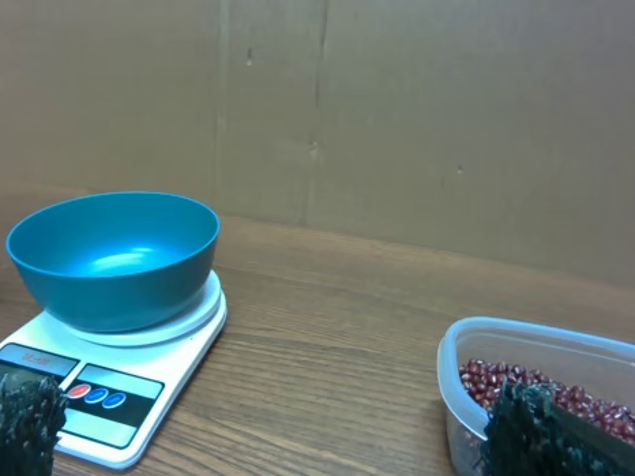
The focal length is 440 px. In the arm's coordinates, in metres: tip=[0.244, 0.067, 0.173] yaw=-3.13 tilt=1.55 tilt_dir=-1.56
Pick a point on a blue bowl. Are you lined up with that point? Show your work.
Blue bowl: pixel (112, 251)
Where the gripper would land, going straight down: below the picture
Gap right in the picture ≈ -0.163 m
Gap up in the picture ≈ 0.325 m
Picture right, in the arm's axes = (cos(yaw), sin(yaw)) = (cos(-3.13), sin(-3.13)) = (-1.000, -0.012)
Picture up, in the arm's axes = (-sin(yaw), cos(yaw)) = (0.012, -1.000)
Move = gap right × picture right + gap up × picture up = -0.163 × (-1.000, -0.012) + 0.325 × (0.012, -1.000) = (0.167, -0.323) m
New position = tip + move = (0.244, 0.067) + (0.167, -0.323) = (0.411, -0.256) m
Length of the move = √(0.167² + (-0.323)²) = 0.364 m
Lined up (within 0.02 m)? 0.364 ≥ 0.02, so no
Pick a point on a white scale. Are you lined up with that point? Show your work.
White scale: pixel (121, 373)
Where the gripper would land, going straight down: below the picture
Gap right in the picture ≈ -0.110 m
Gap up in the picture ≈ 0.184 m
Picture right, in the arm's axes = (cos(yaw), sin(yaw)) = (cos(-3.13), sin(-3.13)) = (-1.000, -0.012)
Picture up, in the arm's axes = (-sin(yaw), cos(yaw)) = (0.012, -1.000)
Move = gap right × picture right + gap up × picture up = -0.110 × (-1.000, -0.012) + 0.184 × (0.012, -1.000) = (0.112, -0.183) m
New position = tip + move = (0.244, 0.067) + (0.112, -0.183) = (0.356, -0.116) m
Length of the move = √(0.112² + (-0.183)²) = 0.215 m
Lined up (within 0.02 m)? 0.215 ≥ 0.02, so no
